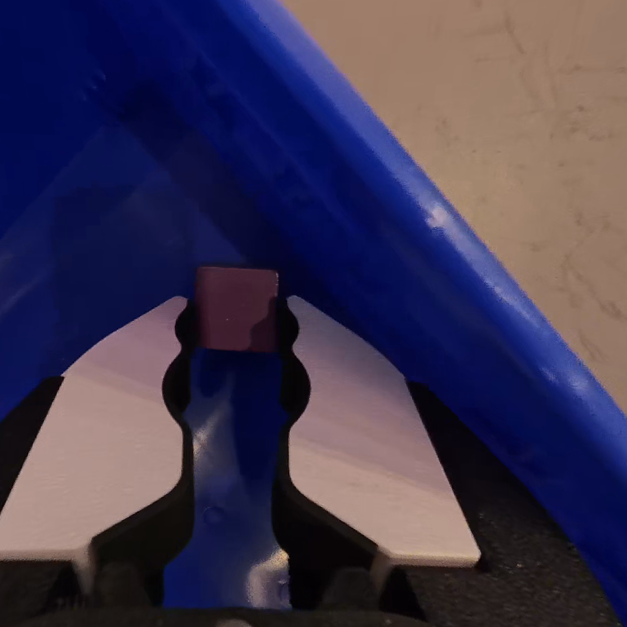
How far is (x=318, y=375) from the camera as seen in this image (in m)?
0.097

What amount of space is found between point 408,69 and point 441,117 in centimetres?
1.8

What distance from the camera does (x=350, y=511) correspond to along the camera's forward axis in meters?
0.069

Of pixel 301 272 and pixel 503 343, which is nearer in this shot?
pixel 503 343

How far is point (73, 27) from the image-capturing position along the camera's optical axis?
10.4 cm

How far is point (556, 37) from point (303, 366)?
13.0cm

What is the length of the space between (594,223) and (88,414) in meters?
0.162

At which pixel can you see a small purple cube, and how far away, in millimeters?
(229, 316), 131 millimeters

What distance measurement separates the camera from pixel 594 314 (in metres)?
0.168

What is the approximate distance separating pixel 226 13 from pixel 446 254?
39 millimetres

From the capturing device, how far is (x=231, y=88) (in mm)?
76

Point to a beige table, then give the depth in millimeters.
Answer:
(548, 23), 152 millimeters

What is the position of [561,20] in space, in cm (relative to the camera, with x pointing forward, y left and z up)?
(15.2, -7.1, 8.6)

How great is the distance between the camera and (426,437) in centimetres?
8.5

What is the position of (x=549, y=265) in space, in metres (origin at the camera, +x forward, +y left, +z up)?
(0.165, -0.075, 0.015)

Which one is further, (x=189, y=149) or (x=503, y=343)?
(x=189, y=149)

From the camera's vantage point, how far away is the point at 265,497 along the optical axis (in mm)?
171

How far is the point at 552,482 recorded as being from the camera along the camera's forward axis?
0.095 meters
